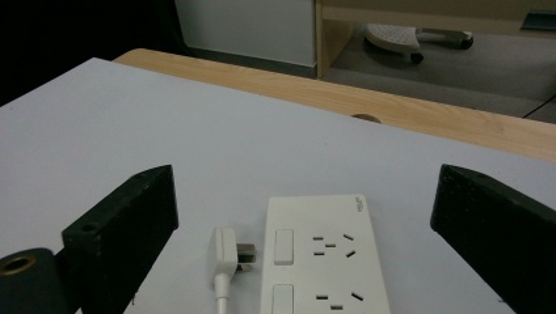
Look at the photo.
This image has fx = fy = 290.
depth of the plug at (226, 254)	0.210 m.
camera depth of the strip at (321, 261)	0.209 m.
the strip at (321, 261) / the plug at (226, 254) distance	0.071 m.
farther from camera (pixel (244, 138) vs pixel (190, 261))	Pixel (244, 138).
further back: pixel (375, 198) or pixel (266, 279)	Pixel (375, 198).
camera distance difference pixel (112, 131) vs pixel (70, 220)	0.102 m.
